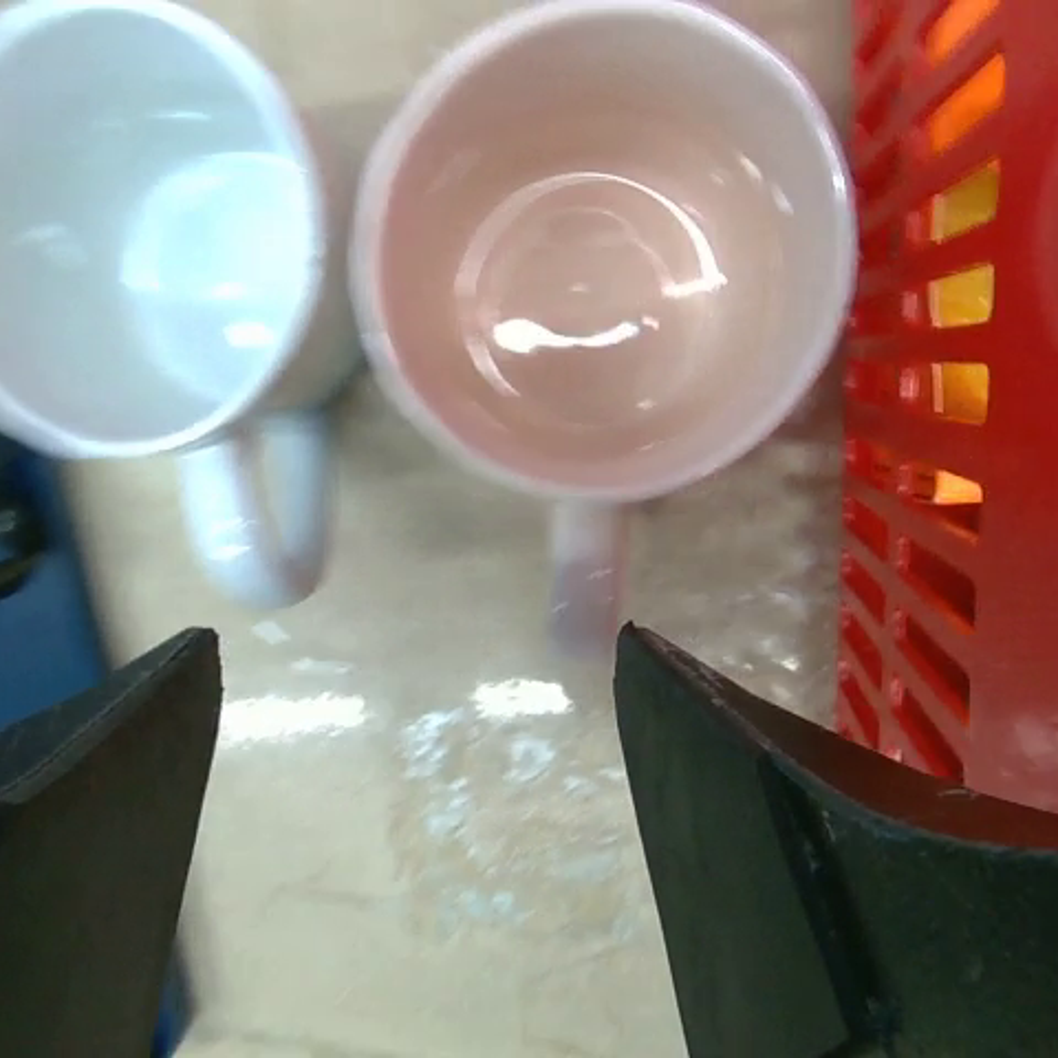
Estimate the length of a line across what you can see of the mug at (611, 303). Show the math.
Real size ≈ 8.8 cm
Edge pixels: (386, 129), (772, 427)
Size in pixels = √((772 − 386)² + (427 − 129)²) = 488 px
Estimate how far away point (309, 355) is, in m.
0.18
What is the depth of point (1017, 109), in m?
0.12
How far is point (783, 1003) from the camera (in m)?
0.08
